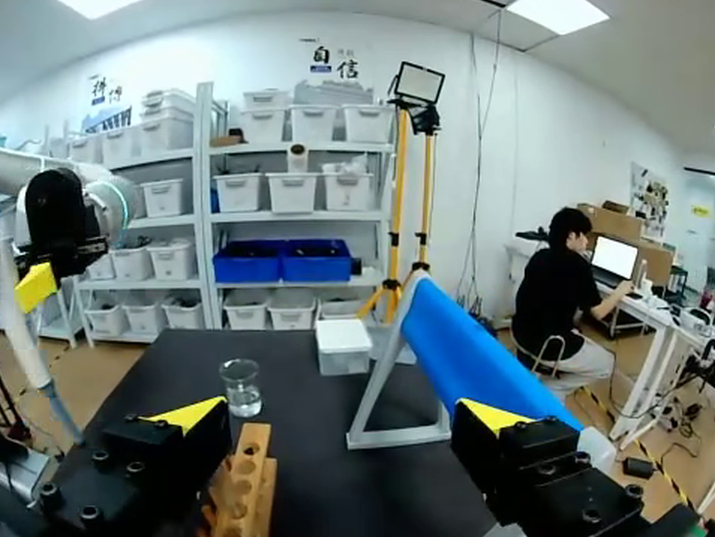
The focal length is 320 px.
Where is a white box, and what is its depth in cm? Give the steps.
Pixel: (293, 189)
Opposite edges: (270, 192), (315, 192)
Apparent span = 315 - 270 = 45 px
Physical span ≈ 25.6 cm
Distance from the camera = focal length · physical span / apparent span = 320 · 25.6 / 45 = 182.0 cm
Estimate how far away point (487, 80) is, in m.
2.060
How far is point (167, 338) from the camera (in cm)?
73.4
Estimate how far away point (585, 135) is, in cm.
227.4
